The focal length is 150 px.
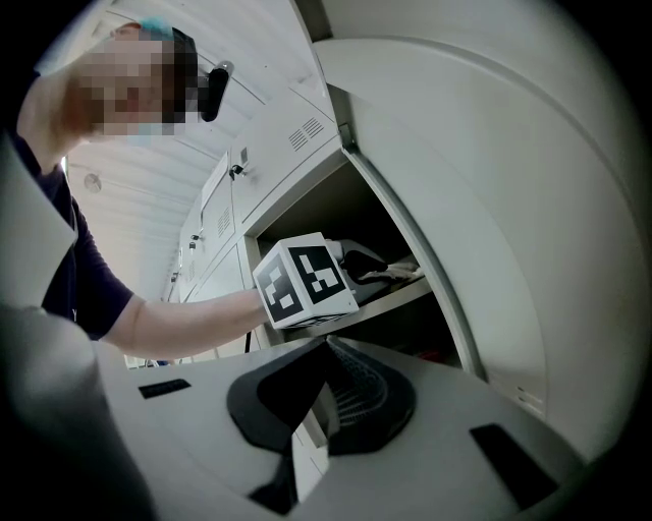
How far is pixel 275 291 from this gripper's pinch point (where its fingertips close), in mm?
54

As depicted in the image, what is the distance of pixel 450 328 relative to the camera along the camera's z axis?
11.7 cm

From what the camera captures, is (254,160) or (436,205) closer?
(436,205)

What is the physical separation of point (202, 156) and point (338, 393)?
6.655 feet

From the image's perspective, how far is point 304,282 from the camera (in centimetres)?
12.0

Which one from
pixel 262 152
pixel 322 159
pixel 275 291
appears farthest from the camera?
pixel 262 152

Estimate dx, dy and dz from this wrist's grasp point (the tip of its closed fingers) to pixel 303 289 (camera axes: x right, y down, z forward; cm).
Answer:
(-1.1, -3.1, 1.0)

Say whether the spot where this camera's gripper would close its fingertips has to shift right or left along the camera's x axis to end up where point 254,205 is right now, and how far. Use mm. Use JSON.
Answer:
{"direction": "left", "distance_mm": 140}

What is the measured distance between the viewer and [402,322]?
17.94 inches

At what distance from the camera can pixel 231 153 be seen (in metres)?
0.419

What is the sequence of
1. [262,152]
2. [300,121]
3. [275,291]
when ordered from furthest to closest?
[262,152] → [300,121] → [275,291]

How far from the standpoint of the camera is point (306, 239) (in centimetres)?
14.4

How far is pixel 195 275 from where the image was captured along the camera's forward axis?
1.457 feet

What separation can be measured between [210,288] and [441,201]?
0.495 metres

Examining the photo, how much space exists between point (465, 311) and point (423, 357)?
325mm

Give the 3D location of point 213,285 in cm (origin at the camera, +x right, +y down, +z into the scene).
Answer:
(-29.7, 6.5, 34.8)

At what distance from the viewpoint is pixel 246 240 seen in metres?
0.288

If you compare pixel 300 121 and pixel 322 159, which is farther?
pixel 300 121

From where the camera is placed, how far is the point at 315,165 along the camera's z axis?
217mm

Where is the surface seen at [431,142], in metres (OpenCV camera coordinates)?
(0.058, -0.065, 0.063)

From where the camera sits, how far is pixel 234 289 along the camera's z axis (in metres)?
0.288

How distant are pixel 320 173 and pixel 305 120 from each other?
151 millimetres

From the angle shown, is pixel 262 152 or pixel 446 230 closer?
pixel 446 230

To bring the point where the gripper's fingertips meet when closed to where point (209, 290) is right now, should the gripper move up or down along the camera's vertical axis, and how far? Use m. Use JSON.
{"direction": "down", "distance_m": 0.030}

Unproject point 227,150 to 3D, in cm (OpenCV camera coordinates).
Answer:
(-37.8, -42.3, 45.2)

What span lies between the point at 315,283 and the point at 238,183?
14.62 inches

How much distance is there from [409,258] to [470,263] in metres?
0.439
